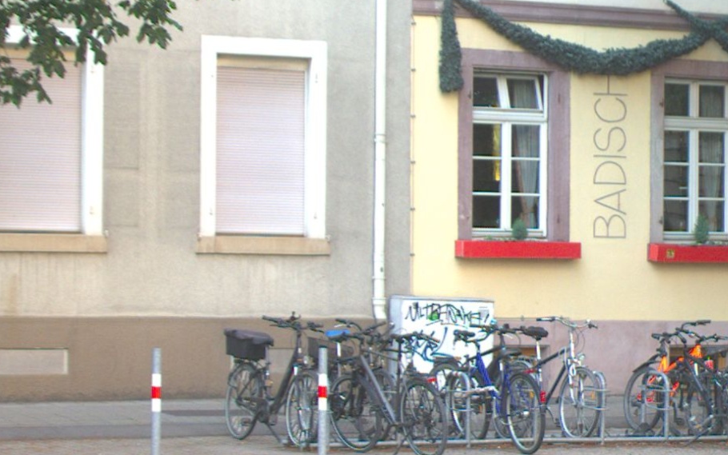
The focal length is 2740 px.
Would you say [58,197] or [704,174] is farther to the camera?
[704,174]

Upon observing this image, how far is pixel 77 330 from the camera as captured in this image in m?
28.2

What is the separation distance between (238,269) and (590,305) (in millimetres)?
4259

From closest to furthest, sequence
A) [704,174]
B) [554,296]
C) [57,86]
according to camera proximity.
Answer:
[57,86]
[554,296]
[704,174]

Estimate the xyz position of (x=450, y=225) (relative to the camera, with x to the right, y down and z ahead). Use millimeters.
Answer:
(940, -26, 30020)

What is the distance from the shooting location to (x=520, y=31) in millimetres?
30327

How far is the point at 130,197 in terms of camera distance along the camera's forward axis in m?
28.5

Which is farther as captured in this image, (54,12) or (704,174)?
(704,174)

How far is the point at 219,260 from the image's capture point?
2890 centimetres

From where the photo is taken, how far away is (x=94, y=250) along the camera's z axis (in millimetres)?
28298

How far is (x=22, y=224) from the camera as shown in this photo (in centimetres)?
2819

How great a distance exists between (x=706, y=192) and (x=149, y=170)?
11898mm

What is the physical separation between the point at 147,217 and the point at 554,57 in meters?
5.10

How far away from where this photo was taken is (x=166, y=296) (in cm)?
2867

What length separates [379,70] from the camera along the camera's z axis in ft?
97.4

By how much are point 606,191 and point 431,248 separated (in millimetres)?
2291

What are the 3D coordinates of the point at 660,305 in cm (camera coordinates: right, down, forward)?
(337, 88, 3108)

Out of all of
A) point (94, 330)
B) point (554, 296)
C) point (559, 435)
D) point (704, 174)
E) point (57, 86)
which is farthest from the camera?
point (704, 174)

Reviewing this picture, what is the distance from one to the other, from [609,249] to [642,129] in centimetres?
142

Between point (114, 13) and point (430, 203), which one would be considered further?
point (430, 203)

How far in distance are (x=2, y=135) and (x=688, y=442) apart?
7.64 metres

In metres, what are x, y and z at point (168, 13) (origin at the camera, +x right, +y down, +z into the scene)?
(-1.65, -1.79, 23.28)

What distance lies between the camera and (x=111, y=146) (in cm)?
2846
